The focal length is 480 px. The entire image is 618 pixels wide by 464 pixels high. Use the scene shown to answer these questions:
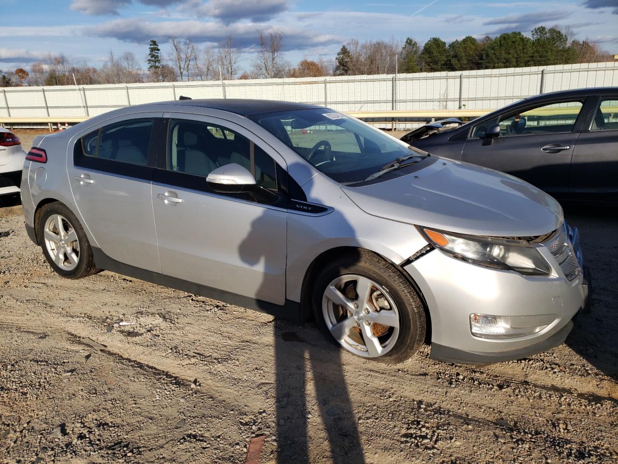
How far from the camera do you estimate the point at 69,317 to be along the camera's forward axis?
393 cm

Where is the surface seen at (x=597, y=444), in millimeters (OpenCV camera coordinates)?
(1457, 1074, 2420)

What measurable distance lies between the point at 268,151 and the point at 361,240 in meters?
0.96

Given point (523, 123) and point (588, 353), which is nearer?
point (588, 353)

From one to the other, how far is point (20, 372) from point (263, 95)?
23509 mm

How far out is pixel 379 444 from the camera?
8.06 ft

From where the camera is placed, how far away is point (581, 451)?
7.79 ft

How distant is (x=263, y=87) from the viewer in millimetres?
25125

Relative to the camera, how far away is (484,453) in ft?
7.80

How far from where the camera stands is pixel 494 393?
2873 millimetres

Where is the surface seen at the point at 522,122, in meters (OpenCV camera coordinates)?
(2.76, -1.42, 6.20)

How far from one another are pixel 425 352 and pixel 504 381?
54 cm

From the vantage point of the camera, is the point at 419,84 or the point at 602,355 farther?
the point at 419,84

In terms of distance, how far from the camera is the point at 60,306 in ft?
13.6

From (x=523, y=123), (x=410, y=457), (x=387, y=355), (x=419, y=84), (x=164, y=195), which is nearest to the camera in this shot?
(x=410, y=457)

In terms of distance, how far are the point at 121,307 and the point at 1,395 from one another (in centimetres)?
124

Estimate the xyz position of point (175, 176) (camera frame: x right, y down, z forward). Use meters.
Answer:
(-1.02, -0.43, 3.66)

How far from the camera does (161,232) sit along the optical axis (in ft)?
12.3

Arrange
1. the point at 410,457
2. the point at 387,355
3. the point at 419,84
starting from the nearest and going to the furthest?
the point at 410,457
the point at 387,355
the point at 419,84

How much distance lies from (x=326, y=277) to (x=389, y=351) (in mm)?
614

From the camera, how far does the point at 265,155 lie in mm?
3354

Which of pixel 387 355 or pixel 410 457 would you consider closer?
pixel 410 457

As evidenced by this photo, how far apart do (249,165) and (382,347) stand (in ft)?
5.10
